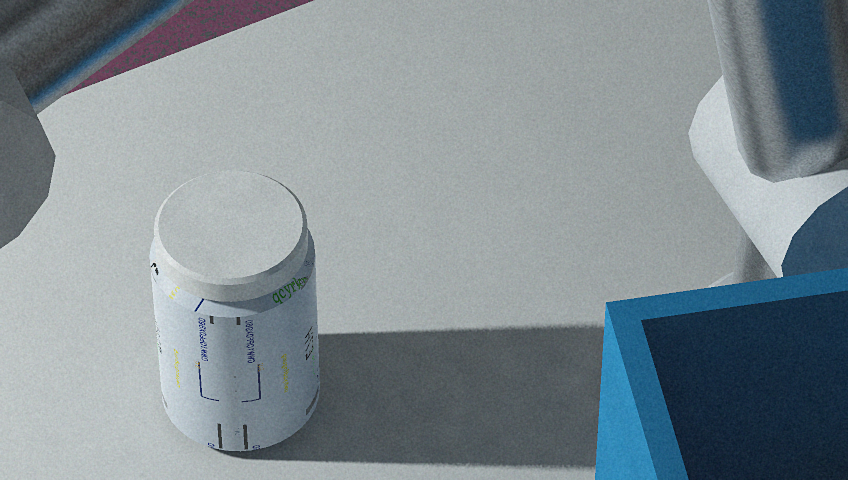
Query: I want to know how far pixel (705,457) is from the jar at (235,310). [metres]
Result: Looks like 0.22 meters.
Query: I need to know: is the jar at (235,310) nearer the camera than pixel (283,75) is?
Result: Yes.
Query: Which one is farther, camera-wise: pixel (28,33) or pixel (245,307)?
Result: Pixel (245,307) is farther.
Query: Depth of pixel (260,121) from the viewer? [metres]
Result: 1.69 meters, roughly.
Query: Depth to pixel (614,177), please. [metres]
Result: It's about 1.66 meters away.
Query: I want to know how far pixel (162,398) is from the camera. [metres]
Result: About 1.56 meters.
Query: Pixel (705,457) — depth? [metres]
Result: 1.39 meters, roughly.
